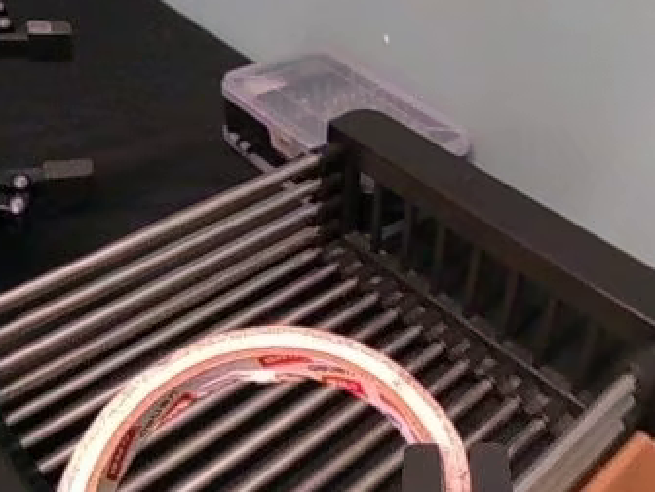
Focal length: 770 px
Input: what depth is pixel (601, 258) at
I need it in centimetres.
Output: The camera is 32.2 centimetres from pixel (601, 258).
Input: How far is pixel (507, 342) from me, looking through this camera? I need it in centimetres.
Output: I'd say 37.6 centimetres.
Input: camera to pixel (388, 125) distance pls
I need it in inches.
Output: Approximately 16.1 inches.
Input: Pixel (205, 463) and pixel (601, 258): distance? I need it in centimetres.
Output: Close to 19.4 centimetres.
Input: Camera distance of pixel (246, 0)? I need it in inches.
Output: 25.6 inches, roughly.
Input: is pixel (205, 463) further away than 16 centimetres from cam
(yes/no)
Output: Yes
